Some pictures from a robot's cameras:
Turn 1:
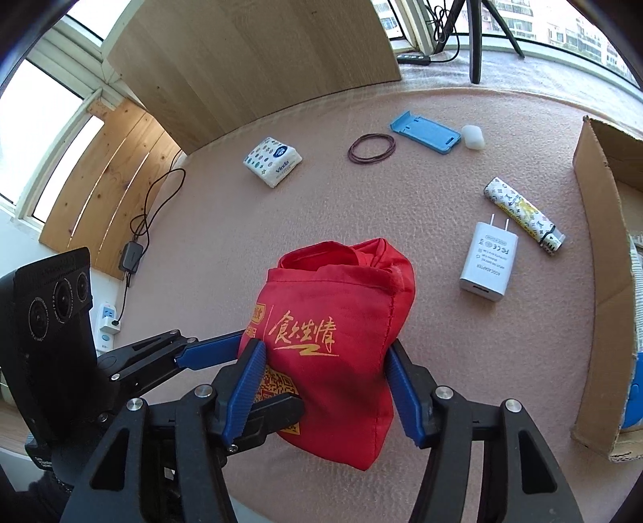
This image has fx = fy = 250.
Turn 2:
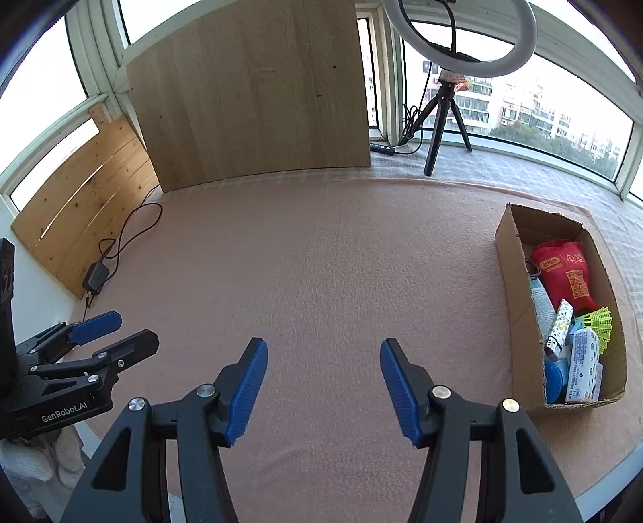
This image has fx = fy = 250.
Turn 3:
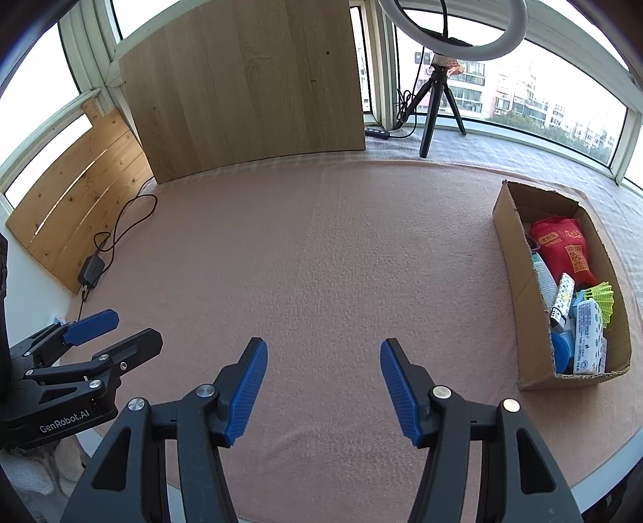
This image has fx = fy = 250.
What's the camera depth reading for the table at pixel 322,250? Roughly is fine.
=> ~31 cm.
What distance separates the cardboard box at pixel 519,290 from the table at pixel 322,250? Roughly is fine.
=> ~25 cm.
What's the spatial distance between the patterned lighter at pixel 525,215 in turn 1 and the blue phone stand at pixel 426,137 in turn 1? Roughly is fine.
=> ~13 cm.
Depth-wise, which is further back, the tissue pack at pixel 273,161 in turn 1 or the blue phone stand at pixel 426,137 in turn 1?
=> The tissue pack.
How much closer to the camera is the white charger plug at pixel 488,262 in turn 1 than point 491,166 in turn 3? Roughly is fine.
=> 23 cm.
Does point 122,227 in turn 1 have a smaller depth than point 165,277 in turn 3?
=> No.
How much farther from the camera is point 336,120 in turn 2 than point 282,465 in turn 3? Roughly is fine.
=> 21 cm.
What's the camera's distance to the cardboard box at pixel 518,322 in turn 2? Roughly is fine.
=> ~21 cm.
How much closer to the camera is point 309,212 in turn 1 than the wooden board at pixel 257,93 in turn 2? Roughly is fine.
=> 11 cm.
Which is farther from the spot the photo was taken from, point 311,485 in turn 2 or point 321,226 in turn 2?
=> Point 321,226 in turn 2.
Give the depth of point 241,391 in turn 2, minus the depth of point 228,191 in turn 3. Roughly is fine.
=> -36 cm.
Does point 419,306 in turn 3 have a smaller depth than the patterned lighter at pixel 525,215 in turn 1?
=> No.
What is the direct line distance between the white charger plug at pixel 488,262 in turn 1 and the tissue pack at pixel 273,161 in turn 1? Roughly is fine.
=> ~25 cm.
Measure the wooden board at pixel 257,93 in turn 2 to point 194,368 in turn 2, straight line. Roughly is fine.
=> ~48 cm.
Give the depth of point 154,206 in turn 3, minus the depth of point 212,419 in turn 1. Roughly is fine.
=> 41 cm.
